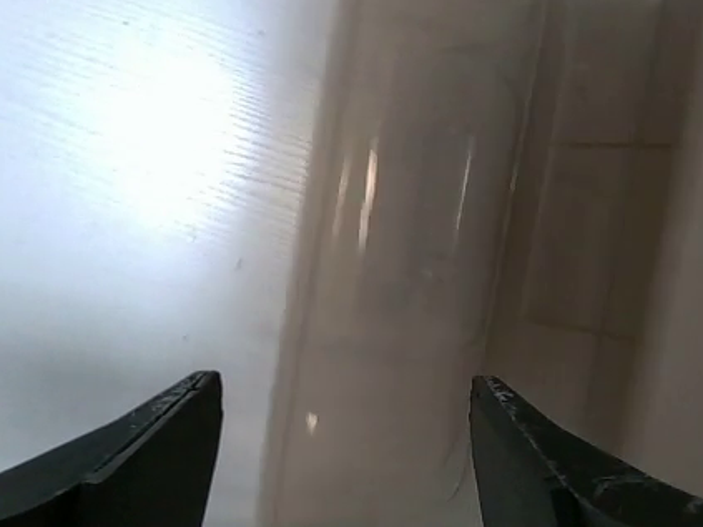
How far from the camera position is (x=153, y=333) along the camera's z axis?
37.6 centimetres

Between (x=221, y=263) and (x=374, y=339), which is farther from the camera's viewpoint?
(x=374, y=339)

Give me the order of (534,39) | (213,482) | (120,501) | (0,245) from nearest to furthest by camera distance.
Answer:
(120,501), (0,245), (213,482), (534,39)

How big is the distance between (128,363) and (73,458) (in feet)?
0.965

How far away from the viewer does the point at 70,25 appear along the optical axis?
14.10 inches

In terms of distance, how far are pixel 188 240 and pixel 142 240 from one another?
26 millimetres

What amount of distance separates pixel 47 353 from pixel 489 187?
0.936 feet

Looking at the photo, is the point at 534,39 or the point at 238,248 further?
the point at 534,39

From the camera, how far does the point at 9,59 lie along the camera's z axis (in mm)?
351

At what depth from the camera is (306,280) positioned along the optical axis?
0.399 metres

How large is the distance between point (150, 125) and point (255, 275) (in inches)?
3.99

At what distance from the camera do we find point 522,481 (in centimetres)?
9.6

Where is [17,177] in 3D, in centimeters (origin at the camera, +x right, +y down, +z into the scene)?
(-17.8, -4.6, 35.4)

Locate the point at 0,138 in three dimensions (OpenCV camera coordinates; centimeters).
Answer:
(-18.4, -6.5, 35.1)

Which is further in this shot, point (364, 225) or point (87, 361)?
point (364, 225)

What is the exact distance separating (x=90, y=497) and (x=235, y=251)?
0.310m

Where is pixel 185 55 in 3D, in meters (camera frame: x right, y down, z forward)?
(-0.092, -0.115, 0.374)

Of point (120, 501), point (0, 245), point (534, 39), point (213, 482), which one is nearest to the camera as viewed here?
point (120, 501)

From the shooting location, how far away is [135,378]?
1.229 ft

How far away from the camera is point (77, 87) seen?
0.360m

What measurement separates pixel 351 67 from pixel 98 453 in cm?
34.0

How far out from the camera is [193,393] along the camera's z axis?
128 millimetres

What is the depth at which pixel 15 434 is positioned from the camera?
359mm
